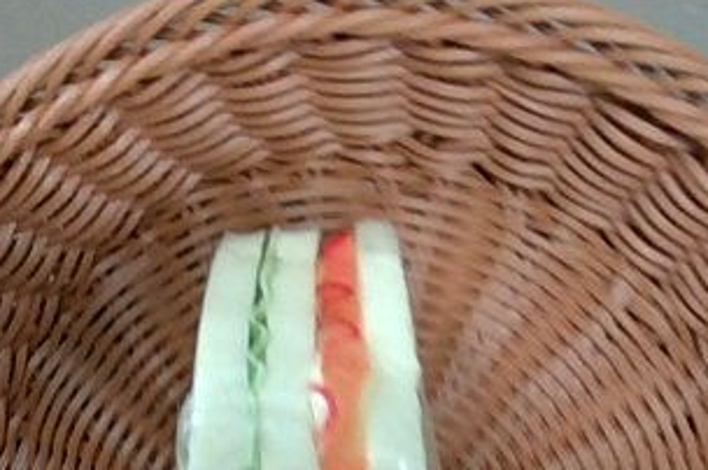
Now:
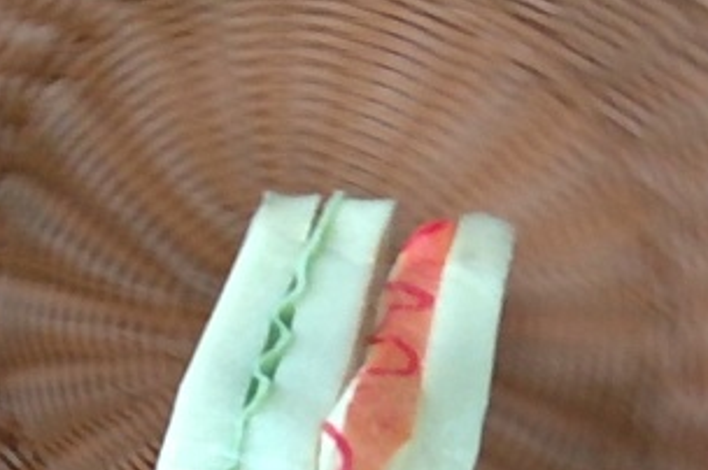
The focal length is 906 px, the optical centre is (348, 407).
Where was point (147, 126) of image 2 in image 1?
hidden
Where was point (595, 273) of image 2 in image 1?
out of view
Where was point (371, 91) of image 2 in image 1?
[461, 312]
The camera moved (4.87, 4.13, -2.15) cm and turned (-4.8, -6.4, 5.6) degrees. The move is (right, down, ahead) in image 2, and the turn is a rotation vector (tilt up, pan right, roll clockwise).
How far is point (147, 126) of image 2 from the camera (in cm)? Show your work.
Same point in image 1: hidden, so can't triangulate
Depth ~ 27.8 cm
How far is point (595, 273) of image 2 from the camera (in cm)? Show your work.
Same point in image 1: out of view, so can't triangulate
Depth ~ 27.0 cm
